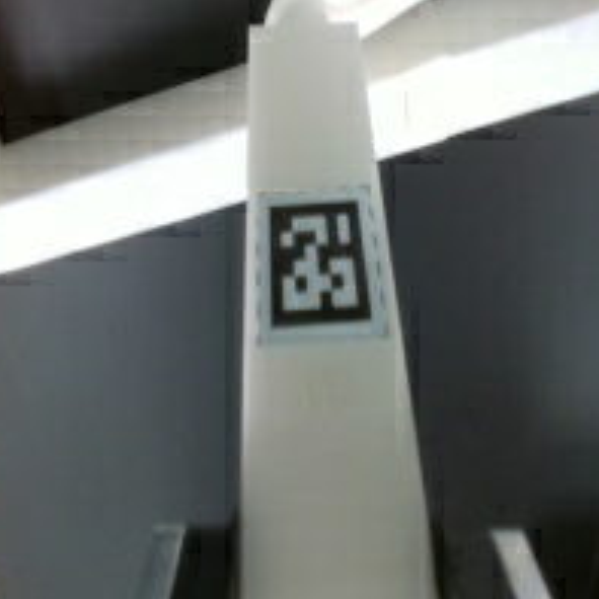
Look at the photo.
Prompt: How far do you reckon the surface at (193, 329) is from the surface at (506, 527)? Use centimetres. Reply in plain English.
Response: As the crow flies, the surface at (193, 329) to the surface at (506, 527) is 25.6 cm.

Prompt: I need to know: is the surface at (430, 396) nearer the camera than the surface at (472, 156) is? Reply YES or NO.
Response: NO.

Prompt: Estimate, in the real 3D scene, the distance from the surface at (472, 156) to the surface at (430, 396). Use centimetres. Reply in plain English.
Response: The surface at (472, 156) and the surface at (430, 396) sit about 10.3 cm from each other.

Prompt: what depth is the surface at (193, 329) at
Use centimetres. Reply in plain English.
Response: The distance from the camera to the surface at (193, 329) is 28.5 cm.

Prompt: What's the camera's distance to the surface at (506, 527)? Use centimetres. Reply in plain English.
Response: The estimated depth of the surface at (506, 527) from the camera is 37.3 cm.

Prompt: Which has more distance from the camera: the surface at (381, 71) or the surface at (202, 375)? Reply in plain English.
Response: Comparing how far the surface at (202, 375) and the surface at (381, 71) are from the camera, the farther is the surface at (202, 375).

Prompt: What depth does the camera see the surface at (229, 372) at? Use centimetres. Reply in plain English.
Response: Along the camera's viewing axis, the surface at (229, 372) is 30.0 cm out.

